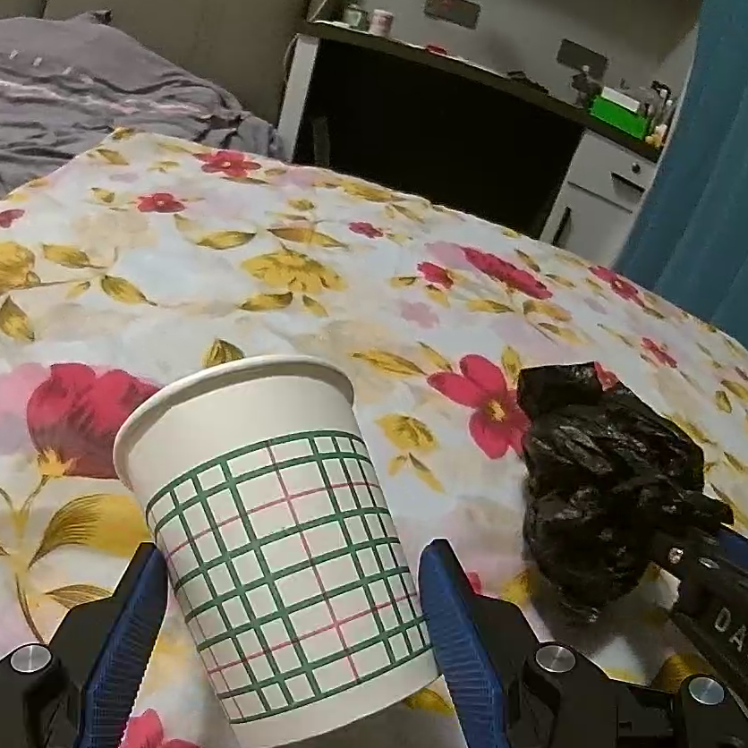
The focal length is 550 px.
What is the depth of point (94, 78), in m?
1.139
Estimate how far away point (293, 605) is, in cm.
9.8
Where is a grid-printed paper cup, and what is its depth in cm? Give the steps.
Position in the image: (248, 470)
Opposite edges: (175, 591), (384, 499)
Size in the image = √((384 − 175)² + (591 − 499)²) = 228 px
Real size ≈ 4.8 cm
Distance from the camera = focal length × real size / size in the image = 550 × 4.8 / 228 = 11.6 cm
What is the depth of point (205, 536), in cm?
10.4
